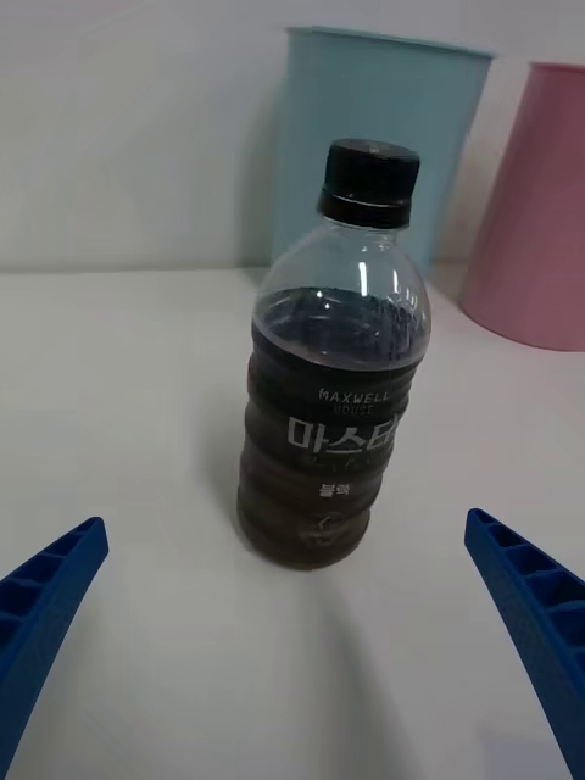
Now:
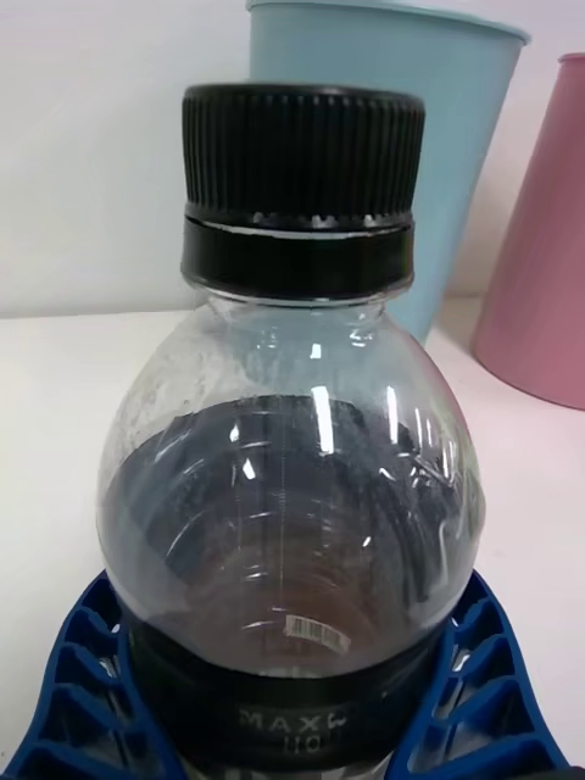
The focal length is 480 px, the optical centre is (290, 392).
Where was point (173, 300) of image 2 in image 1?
[214, 260]
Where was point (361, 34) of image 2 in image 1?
[372, 57]
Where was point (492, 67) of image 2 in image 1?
[468, 80]
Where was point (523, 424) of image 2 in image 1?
[494, 356]
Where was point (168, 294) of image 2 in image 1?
[210, 254]
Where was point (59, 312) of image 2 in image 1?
[123, 268]
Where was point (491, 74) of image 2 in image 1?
[467, 85]
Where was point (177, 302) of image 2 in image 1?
[217, 262]
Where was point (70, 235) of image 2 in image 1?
[135, 204]
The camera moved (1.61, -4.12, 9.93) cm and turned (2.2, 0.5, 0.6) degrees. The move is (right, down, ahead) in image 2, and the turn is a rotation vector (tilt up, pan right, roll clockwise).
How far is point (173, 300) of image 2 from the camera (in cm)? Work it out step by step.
Match in image 1: (214, 260)
Lens distortion: small
Without the rotation = (214, 260) rotated by (-2.2, -0.5, -0.6) degrees = (209, 280)
Shift in x = 209 - 173 = 36 px
Pixels from centre = 209 - 290 = -81 px
Depth = (focal length * move right - pixels from centre * move ahead) / shift = (480 * 1.61 - (-81) * 9.93) / 36 = (772.8 - (-804.33)) / 36 = 1577.13 / 36 = 43.8 cm
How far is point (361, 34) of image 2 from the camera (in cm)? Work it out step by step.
Match in image 1: (372, 57)
Lens distortion: small
Without the rotation = (372, 57) rotated by (-2.2, -0.5, -0.6) degrees = (362, 83)
Shift in y = 83 - 34 = 49 px
Pixels from centre = 83 - 392 = -309 px
Depth = (focal length * move down - pixels from centre * move ahead) / shift = (480 * (-4.12) - (-309) * 9.93) / 49 = (-1977.6 - (-3068.37)) / 49 = 1090.77 / 49 = 22.3 cm
